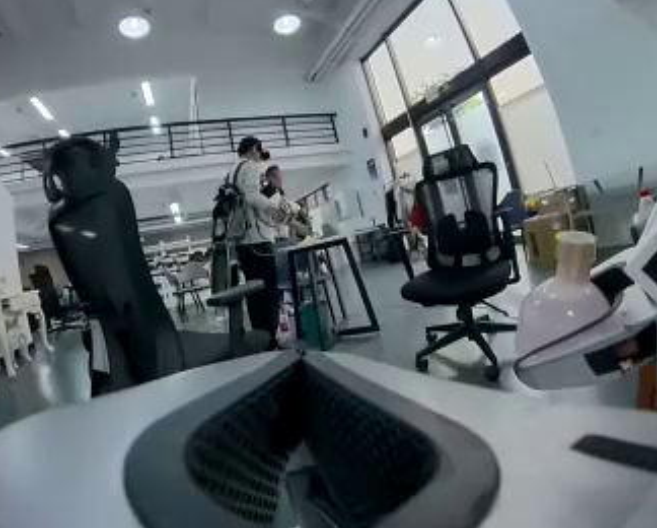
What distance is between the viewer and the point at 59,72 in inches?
138.88

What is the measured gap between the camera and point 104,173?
662 millimetres

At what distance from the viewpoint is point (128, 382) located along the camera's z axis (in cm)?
75.6

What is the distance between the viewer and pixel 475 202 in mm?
1681

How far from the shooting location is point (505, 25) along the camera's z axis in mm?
3247

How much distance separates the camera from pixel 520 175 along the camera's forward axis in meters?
3.934

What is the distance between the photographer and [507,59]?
3.430 meters

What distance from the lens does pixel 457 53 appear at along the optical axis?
404.7 cm

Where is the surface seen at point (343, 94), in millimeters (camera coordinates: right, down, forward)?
(373, -3561, 5831)

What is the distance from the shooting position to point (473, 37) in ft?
12.252

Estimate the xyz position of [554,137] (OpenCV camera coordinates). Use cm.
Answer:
(300.8, -151.7, 332.5)

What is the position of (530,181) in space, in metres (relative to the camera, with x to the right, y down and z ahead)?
(2.859, -1.044, 3.826)
